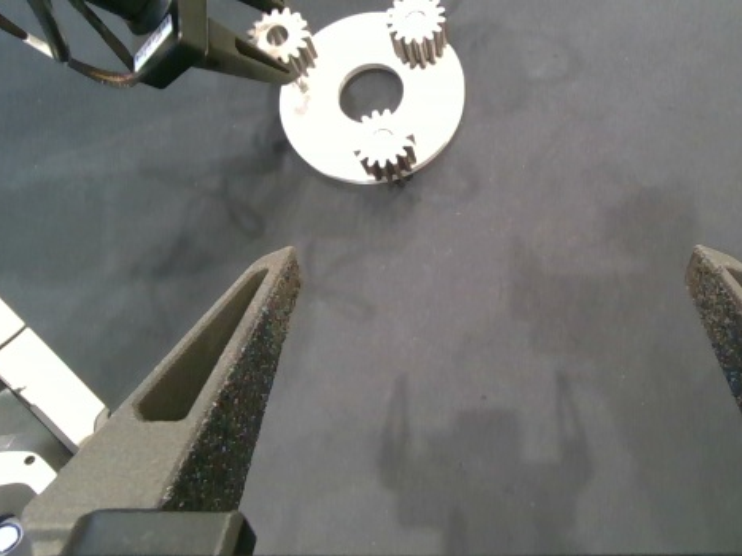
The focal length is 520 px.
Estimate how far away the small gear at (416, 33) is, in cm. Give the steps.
Actual size ≈ 3.7 cm
Opposite edges: (391, 35), (445, 31)
Size in the image = √((445 - 391)² + (35 - 31)²) = 54 px
Distance from the camera = focal length · actual size / size in the image = 520 · 3.7 / 54 = 35.6 cm
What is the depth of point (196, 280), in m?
0.365
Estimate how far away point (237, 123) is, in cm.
38.9
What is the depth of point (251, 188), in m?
0.376
